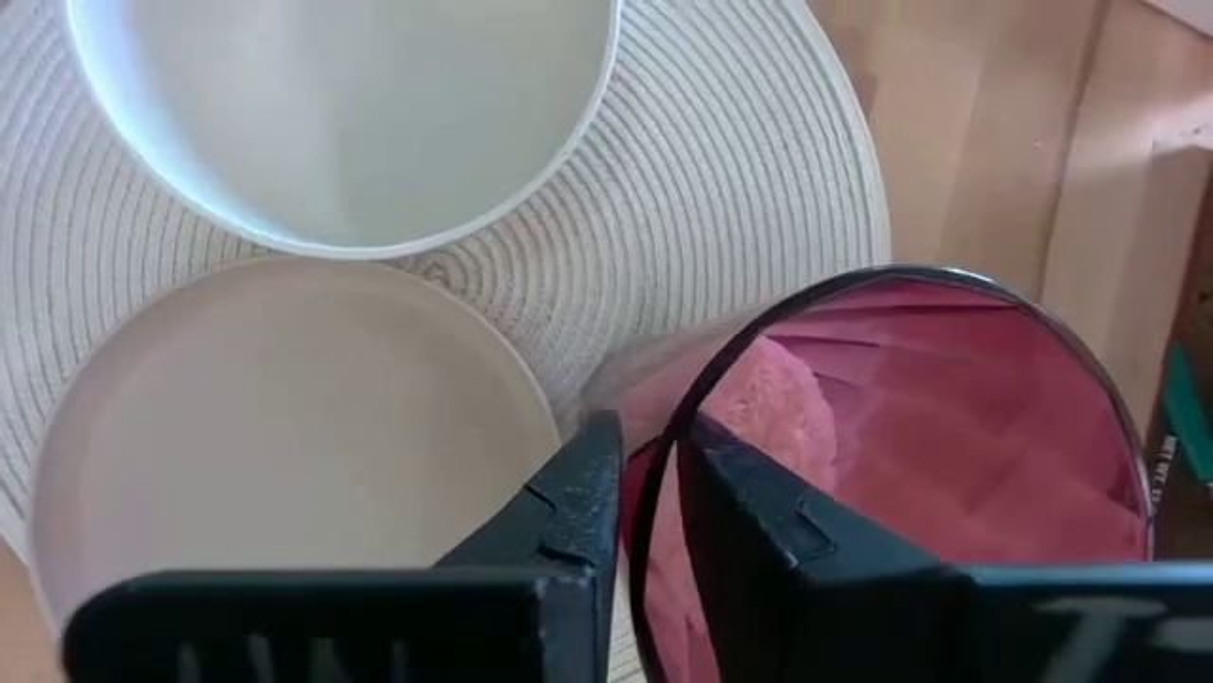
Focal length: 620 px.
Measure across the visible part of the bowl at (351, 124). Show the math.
Real size ~ 12.2 cm
Opposite edges: (116, 129), (584, 129)
Apparent size = 584 - 116 = 468 px
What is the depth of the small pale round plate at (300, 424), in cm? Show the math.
Real size ~ 18.5 cm
Opposite edges: (38, 465), (533, 379)
Apparent size = sqrt((533 - 38)**2 + (465 - 379)**2) = 502 px
Distance = focal length * real size / apparent size = 620 * 18.5 / 502 = 22.8 cm
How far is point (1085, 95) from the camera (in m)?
0.275
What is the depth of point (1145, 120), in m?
0.278
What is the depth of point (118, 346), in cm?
22.9
